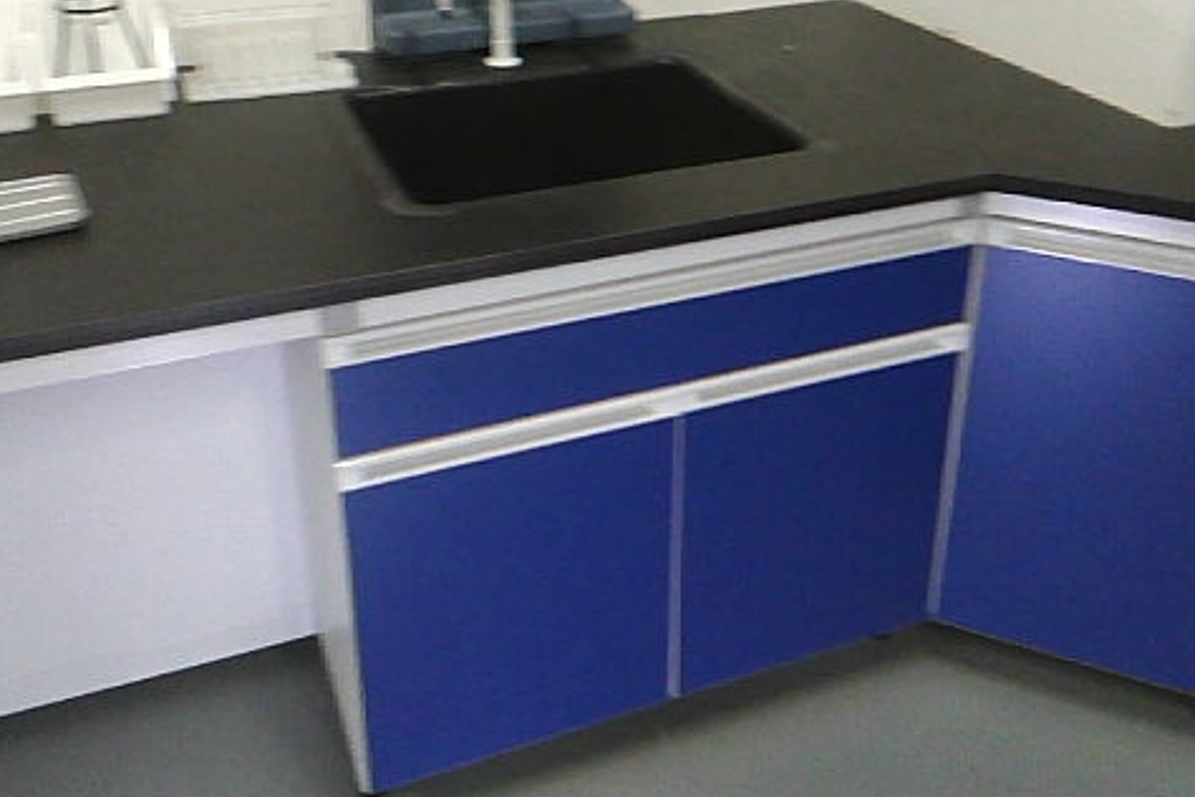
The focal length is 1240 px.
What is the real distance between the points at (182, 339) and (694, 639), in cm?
78.4
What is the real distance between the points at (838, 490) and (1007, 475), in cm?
22.6
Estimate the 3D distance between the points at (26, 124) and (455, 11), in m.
0.606
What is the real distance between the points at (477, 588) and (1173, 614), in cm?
89.0
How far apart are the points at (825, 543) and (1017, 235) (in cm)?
46.9
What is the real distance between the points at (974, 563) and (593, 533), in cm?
57.2
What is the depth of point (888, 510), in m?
1.629
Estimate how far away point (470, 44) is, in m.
1.768
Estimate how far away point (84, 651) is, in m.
1.677
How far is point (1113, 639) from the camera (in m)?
1.631
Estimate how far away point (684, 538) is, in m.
1.512
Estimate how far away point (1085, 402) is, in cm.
152.8
